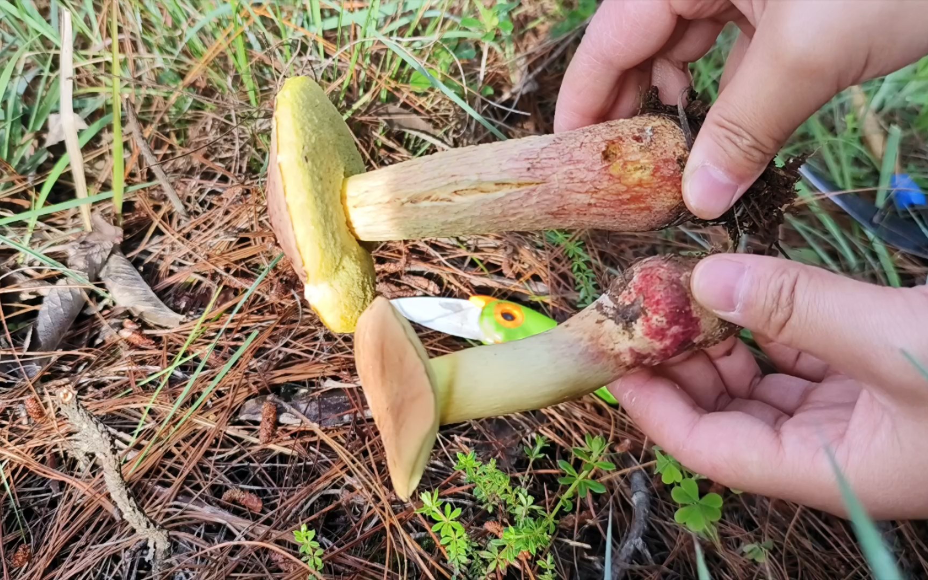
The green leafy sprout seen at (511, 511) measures 5.9 cm across.
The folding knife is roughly 1.7 cm across.
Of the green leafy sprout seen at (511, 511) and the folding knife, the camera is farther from the folding knife.
